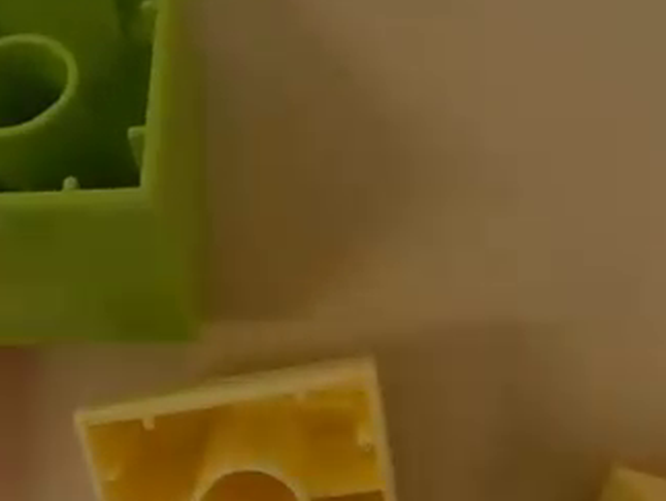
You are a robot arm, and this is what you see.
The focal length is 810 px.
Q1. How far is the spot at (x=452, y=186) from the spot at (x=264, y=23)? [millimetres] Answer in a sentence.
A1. The distance of the spot at (x=452, y=186) from the spot at (x=264, y=23) is about 30 mm.

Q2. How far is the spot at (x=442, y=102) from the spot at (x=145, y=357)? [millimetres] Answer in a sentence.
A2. The distance of the spot at (x=442, y=102) from the spot at (x=145, y=357) is about 50 mm.

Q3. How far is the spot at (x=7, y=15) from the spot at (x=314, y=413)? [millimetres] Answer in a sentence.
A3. The distance of the spot at (x=7, y=15) from the spot at (x=314, y=413) is about 56 mm.

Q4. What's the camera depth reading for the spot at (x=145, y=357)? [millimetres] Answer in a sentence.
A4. The spot at (x=145, y=357) is at a depth of 106 mm.

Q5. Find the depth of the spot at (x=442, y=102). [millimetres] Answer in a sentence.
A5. In camera coordinates, the spot at (x=442, y=102) has a depth of 100 mm.

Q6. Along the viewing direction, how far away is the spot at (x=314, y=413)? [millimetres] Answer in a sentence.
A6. The camera is separated from the spot at (x=314, y=413) by 91 mm.

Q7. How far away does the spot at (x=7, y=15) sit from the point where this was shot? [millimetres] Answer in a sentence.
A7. From where the picture was taken, the spot at (x=7, y=15) is about 87 mm away.

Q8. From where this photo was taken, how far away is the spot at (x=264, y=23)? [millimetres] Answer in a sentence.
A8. The spot at (x=264, y=23) sits 97 mm from the camera.

